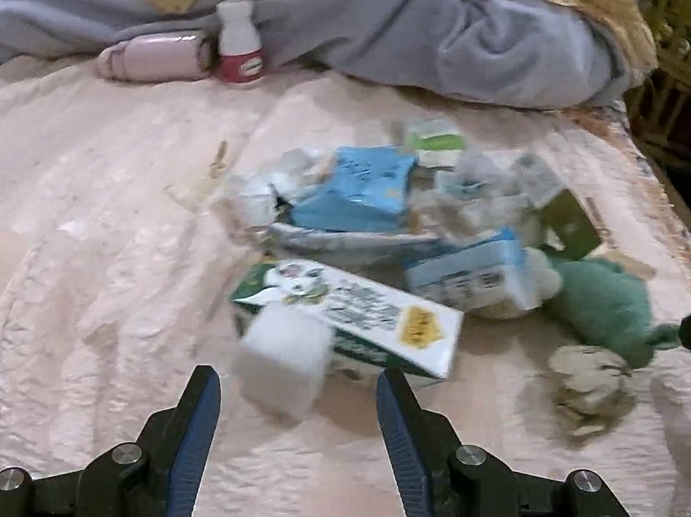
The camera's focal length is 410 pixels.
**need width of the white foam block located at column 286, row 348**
about 4.0 cm

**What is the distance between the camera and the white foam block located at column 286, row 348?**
about 17.3 cm

